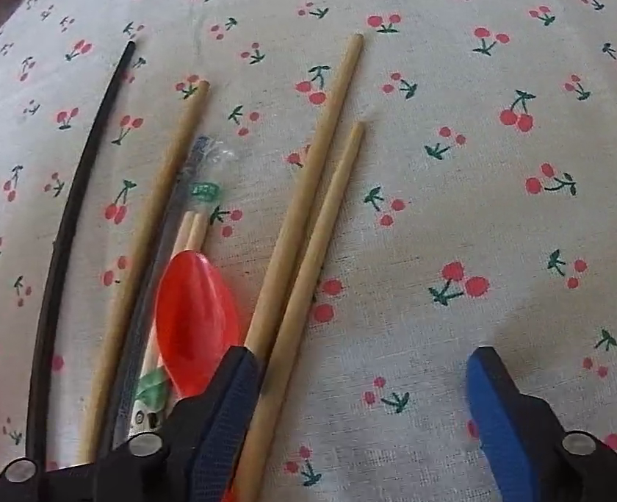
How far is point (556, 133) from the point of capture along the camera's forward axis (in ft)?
0.439

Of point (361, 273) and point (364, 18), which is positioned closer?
point (361, 273)

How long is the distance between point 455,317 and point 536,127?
0.072m

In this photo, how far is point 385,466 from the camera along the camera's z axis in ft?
0.382

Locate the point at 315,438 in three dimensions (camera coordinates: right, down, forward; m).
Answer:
(0.001, 0.054, 0.123)

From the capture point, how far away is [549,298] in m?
0.120

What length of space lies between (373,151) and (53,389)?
5.74 inches

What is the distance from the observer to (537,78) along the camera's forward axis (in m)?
0.142

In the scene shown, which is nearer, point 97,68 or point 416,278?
point 416,278

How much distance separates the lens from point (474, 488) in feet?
0.356

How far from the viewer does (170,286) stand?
137 millimetres

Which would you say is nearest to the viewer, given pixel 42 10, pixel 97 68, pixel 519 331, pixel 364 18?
pixel 519 331

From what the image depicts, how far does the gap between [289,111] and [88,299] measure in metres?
0.101

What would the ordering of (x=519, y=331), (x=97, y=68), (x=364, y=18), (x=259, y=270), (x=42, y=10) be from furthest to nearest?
(x=42, y=10) → (x=97, y=68) → (x=364, y=18) → (x=259, y=270) → (x=519, y=331)

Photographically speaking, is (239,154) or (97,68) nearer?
(239,154)

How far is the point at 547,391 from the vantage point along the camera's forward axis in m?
0.112

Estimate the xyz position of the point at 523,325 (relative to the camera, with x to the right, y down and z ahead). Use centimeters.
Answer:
(6.2, 2.2, 11.9)

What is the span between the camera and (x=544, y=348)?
0.379ft

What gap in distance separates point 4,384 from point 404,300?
16.4 centimetres

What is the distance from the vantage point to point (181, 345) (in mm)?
134

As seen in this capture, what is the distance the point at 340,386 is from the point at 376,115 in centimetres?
9.0

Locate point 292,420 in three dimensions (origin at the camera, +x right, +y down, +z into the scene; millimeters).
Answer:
(-5, 49, 126)

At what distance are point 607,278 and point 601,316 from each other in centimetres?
1.2
